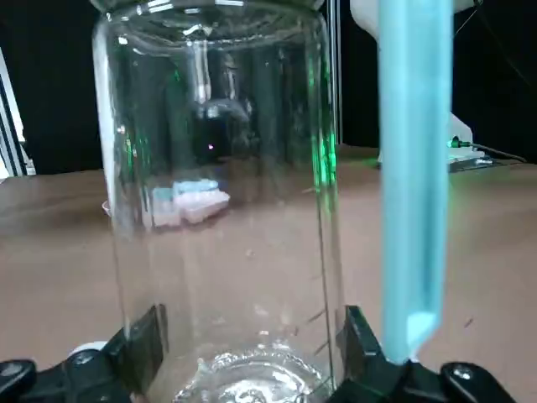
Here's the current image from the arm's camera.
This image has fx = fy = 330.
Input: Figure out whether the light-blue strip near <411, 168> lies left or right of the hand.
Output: From what I can see, right.
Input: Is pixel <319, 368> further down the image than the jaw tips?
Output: Yes.
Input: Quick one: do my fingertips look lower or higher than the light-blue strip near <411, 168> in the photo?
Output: The fingertips are lower in the photo.
